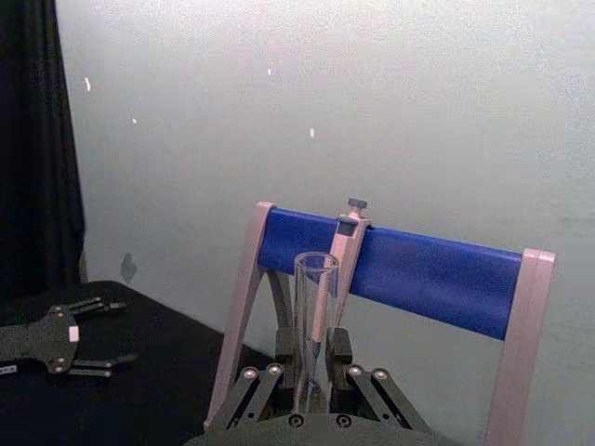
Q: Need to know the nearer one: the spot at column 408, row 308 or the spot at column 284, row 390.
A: the spot at column 284, row 390
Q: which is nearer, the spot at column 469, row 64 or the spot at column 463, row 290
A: the spot at column 463, row 290
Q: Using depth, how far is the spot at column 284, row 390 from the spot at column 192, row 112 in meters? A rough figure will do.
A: about 0.60 m
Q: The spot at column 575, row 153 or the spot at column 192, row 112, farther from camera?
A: the spot at column 192, row 112
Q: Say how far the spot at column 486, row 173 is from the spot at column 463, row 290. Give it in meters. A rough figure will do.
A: about 0.15 m
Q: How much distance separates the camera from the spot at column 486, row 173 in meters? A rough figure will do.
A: about 0.39 m
